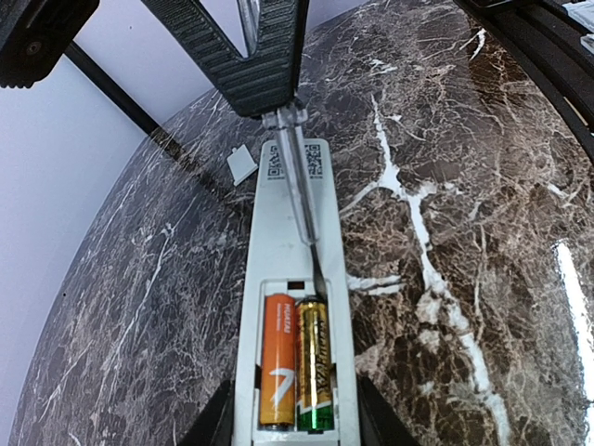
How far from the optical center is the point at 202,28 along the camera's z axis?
2.78 inches

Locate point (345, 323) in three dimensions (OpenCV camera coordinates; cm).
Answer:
(1.8, 3.1, 9.5)

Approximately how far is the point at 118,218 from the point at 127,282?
0.20 m

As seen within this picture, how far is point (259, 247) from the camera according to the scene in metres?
0.12

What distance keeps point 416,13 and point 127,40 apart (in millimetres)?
631

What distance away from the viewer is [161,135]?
0.61 meters

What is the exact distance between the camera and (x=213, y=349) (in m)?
0.18

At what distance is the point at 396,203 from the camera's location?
16.5 cm

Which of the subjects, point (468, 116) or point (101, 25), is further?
point (101, 25)

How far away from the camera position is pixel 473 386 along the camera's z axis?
0.304 ft

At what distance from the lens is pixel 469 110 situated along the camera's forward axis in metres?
0.17

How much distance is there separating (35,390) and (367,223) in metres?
0.50

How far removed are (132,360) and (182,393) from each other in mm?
77

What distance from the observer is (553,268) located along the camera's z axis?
9.6cm

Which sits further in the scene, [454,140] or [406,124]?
[406,124]

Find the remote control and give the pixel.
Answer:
(289, 215)

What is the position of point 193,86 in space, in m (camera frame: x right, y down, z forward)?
(-0.228, -0.326, 0.687)
